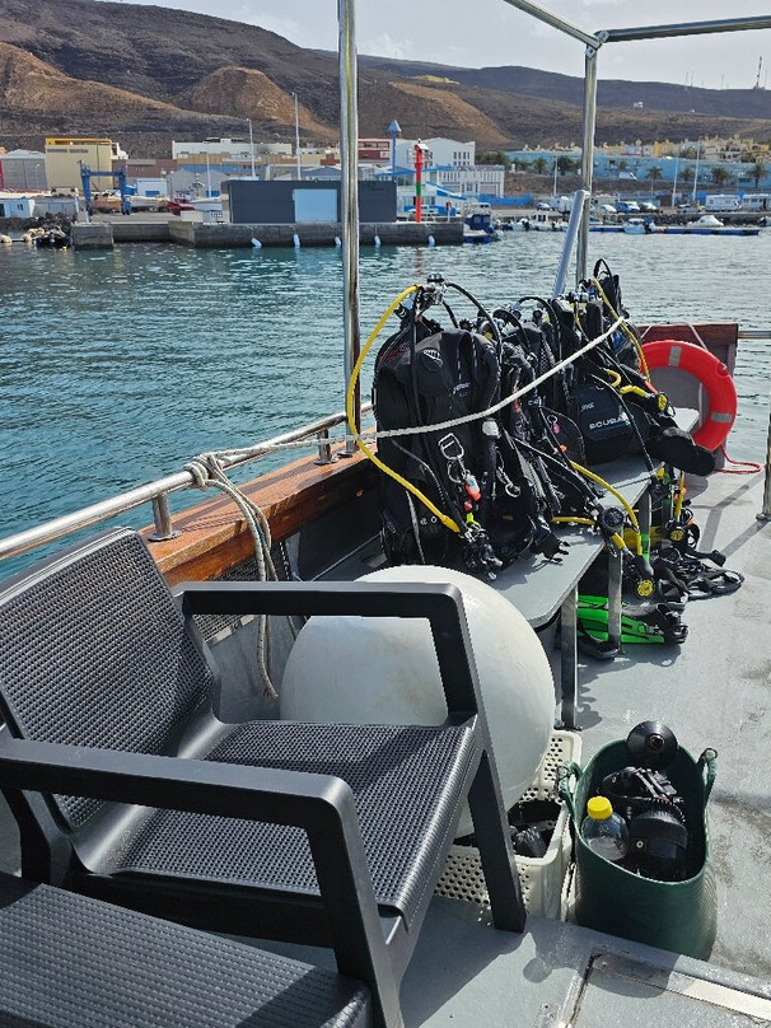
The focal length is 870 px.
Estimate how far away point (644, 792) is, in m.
1.871
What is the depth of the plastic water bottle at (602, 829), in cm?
185.6
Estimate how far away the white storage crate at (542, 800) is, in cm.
179.4
